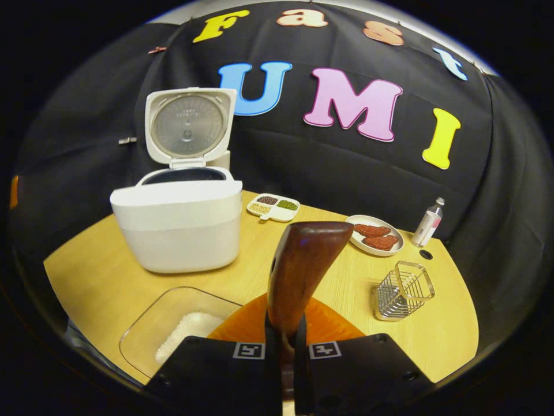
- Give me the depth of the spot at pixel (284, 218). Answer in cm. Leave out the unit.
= 55.8
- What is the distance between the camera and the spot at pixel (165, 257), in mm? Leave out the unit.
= 262
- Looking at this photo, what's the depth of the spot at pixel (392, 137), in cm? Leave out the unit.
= 58.0
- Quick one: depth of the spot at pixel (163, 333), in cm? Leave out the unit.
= 18.2
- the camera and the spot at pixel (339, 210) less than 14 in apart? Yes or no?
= No.
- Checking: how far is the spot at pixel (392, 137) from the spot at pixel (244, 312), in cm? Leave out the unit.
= 78.4
